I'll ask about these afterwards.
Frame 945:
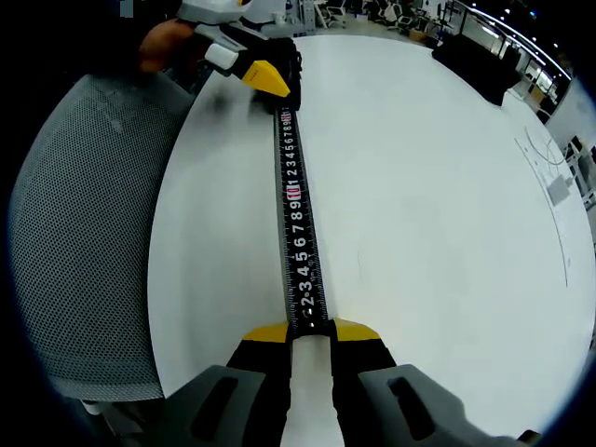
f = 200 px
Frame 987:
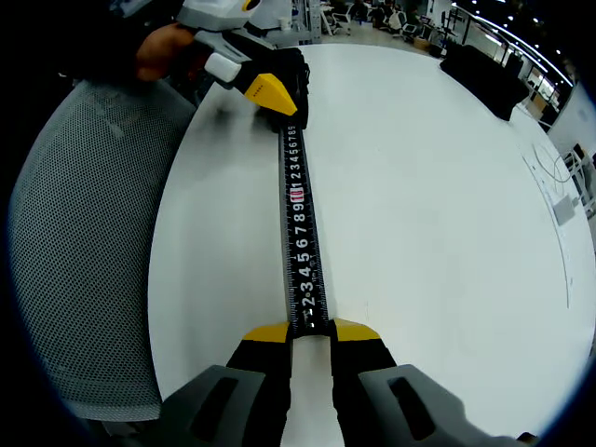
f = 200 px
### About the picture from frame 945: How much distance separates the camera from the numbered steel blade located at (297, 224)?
about 13.7 cm

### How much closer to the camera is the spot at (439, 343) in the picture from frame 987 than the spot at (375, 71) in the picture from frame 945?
13.1 cm

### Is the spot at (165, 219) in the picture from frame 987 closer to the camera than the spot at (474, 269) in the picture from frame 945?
nope

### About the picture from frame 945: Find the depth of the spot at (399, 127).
about 18.3 cm

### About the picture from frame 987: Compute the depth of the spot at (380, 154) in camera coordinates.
about 17.6 cm

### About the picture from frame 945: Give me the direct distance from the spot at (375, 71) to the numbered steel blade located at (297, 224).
about 29.9 cm

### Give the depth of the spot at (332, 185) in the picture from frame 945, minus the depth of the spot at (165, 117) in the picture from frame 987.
-5.0 cm

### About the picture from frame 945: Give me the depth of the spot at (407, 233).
about 14.0 cm

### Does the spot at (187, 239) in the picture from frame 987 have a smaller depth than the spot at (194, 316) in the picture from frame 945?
nope

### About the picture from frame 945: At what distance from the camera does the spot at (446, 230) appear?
about 13.8 cm

